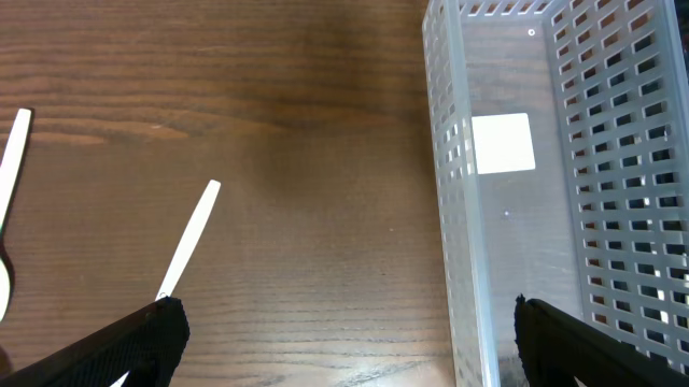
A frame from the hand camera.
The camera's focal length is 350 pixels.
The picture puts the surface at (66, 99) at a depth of 26.4 cm.
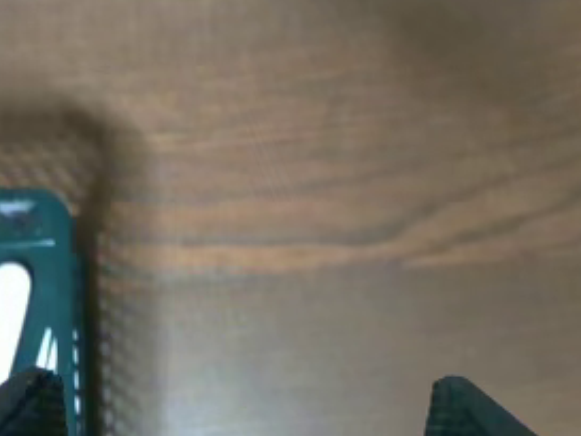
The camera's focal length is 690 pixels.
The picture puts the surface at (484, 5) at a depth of 42.2 cm.
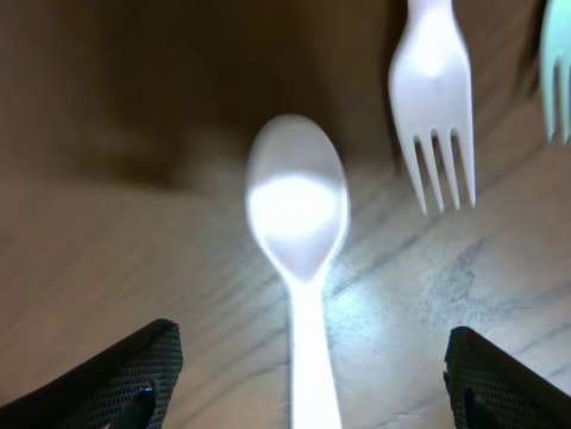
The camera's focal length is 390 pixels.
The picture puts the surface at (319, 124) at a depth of 12.5 cm.
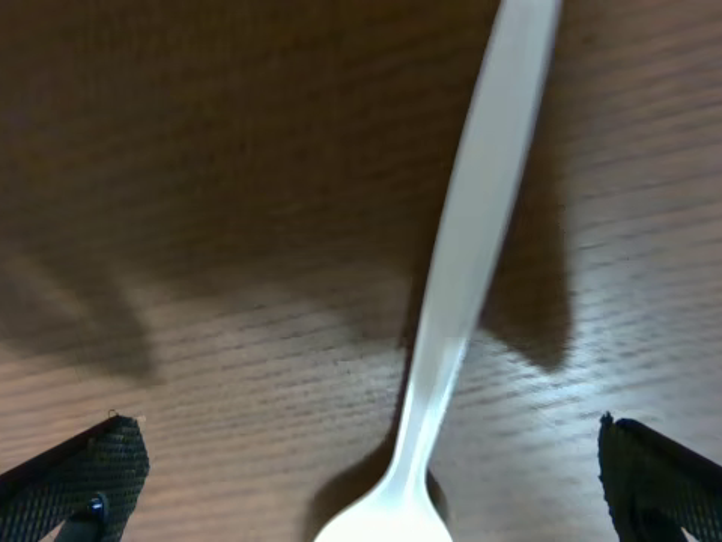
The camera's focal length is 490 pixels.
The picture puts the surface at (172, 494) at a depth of 12.5 cm.
